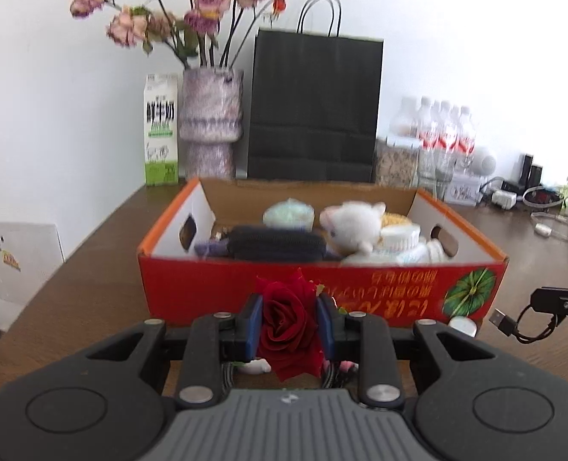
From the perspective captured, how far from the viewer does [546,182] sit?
0.799m

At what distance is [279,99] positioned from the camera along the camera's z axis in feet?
1.908

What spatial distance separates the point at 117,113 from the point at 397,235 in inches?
27.05

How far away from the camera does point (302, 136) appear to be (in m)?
0.609

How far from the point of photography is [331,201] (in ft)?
1.486

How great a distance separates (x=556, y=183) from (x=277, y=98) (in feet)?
3.252

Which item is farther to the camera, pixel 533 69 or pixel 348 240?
pixel 533 69

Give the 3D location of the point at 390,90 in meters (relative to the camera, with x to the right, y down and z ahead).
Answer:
(0.253, -0.332, 0.680)

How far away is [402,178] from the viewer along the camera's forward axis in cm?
66.0

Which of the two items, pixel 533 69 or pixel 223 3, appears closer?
pixel 223 3

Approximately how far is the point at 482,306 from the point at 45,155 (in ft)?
3.220

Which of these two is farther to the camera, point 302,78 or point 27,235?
point 27,235

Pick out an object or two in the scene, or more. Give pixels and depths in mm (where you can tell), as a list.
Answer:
- red cardboard box (217,287): 236 mm
- thin black USB cable (512,324)
- red artificial rose (289,334): 131 mm

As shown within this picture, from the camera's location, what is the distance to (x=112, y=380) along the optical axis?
5.9cm

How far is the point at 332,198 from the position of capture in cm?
45.0

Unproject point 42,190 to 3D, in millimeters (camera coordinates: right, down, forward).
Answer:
(-689, -109, 713)

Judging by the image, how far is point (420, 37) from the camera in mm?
623

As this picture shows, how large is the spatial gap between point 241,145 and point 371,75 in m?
0.311
